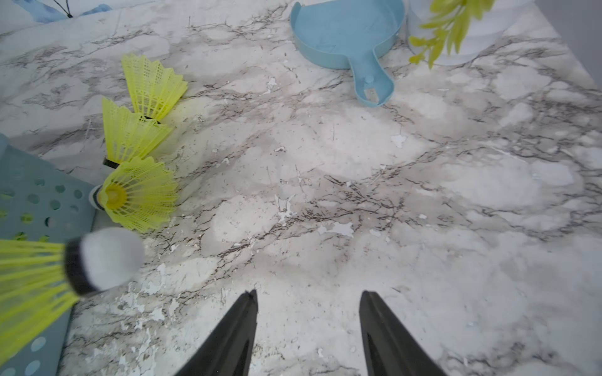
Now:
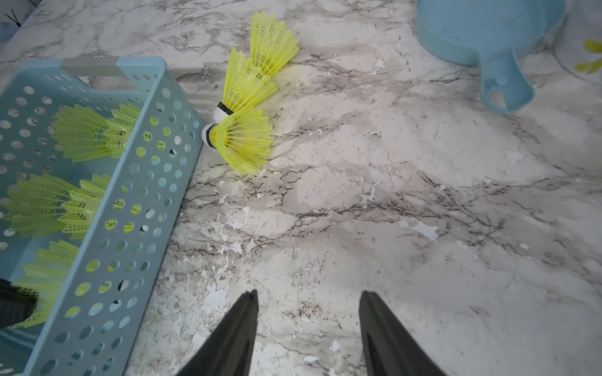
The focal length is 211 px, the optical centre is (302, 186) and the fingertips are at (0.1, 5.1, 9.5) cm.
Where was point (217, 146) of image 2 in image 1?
[108, 208]
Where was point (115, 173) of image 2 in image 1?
out of view
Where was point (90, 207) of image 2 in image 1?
out of view
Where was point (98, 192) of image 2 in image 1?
out of view
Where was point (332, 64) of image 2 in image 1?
[227, 91]
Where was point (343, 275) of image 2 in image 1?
[276, 302]
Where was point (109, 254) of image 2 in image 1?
out of view
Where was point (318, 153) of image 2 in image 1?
[229, 184]
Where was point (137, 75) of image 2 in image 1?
out of view
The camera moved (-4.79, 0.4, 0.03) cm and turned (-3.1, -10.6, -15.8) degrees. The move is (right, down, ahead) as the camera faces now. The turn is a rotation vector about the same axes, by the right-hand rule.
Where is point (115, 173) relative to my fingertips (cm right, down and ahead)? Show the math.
Same point in image 1: out of view, so can't triangulate
Estimated depth: about 16.2 cm
Right of the camera = (x - centre x) * depth / focal length = (115 - 302) * 16.2 / 211 = -14.4 cm
Down from the camera = (y - centre y) * depth / focal length = (173 - 186) * 16.2 / 211 = -1.0 cm
From the fingertips = (right, down, depth) - fingertips = (-14.4, -1.0, 16.2) - (0.1, 5.1, 9.5) = (-14.5, -6.1, 6.7) cm
Is that point where the fingertips would close? no
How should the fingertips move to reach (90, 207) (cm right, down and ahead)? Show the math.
Same point in image 1: out of view, so can't triangulate
Estimated depth: about 22.8 cm
Right of the camera: about -22.9 cm
Down from the camera: about 2.1 cm
From the fingertips = (right, down, depth) - fingertips = (-22.9, 2.1, 22.8) - (0.1, 5.1, 9.5) = (-23.0, -3.0, 13.3) cm
Is that point where the fingertips would close? no
